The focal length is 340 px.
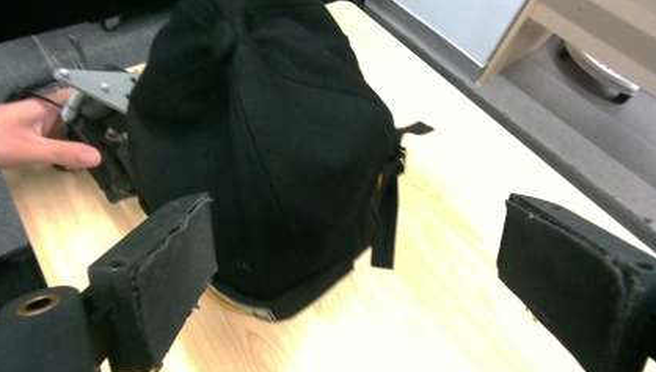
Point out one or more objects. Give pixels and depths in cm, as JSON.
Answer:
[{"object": "strap", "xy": [383, 217], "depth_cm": 24.3}, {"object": "cap", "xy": [276, 140], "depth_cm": 14.6}]

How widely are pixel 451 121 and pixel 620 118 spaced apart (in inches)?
61.47

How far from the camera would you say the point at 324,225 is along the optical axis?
16.2cm

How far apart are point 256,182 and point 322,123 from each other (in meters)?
0.042

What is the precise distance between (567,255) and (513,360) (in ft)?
1.148

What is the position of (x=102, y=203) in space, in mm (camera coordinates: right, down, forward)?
(-253, 19, 379)

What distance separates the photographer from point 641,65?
110.8cm

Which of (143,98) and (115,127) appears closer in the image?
(143,98)

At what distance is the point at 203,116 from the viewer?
0.582 feet

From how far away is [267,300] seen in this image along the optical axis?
0.572 ft

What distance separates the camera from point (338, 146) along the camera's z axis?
0.160 meters

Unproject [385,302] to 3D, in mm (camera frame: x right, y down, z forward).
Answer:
(61, 123, 361)

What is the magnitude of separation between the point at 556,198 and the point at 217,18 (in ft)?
1.609

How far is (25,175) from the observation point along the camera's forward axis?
384 mm

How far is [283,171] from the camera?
14.7 centimetres

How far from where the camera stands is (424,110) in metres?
0.527

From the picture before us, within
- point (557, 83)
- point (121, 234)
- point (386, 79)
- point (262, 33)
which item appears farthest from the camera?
point (557, 83)

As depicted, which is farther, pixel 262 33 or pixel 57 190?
pixel 57 190
